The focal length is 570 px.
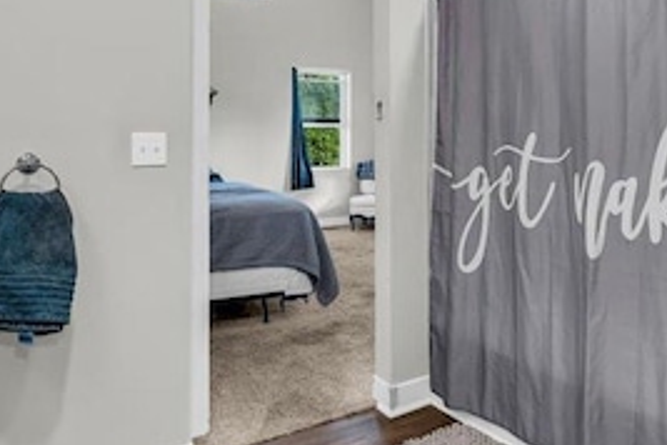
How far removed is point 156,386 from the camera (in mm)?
2169

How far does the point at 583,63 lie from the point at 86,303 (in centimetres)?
187

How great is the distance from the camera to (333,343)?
345 cm

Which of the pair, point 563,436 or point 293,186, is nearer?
point 563,436

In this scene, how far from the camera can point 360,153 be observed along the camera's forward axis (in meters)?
7.45

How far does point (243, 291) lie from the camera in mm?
3596

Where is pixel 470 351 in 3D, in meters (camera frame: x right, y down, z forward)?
(0.58, 0.50, 2.50)

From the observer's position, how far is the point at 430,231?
264 centimetres

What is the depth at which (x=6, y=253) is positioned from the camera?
5.76ft

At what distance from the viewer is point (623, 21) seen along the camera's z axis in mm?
1718

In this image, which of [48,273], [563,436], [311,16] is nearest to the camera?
[48,273]

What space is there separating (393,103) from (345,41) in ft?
16.4

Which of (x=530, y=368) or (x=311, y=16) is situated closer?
(x=530, y=368)

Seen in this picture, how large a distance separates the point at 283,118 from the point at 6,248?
17.6 feet

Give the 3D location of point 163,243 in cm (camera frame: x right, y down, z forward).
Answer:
(-60, 5, 210)

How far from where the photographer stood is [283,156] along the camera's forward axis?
6.99 metres

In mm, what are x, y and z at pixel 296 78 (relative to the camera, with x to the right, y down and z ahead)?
(-453, -1853, 6919)

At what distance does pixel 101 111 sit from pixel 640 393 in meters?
1.96

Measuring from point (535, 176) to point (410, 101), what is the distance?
0.72m

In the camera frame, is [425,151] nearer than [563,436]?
No

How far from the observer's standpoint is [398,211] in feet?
8.54

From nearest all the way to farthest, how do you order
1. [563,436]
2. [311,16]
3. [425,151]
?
[563,436]
[425,151]
[311,16]

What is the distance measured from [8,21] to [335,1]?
5.82m
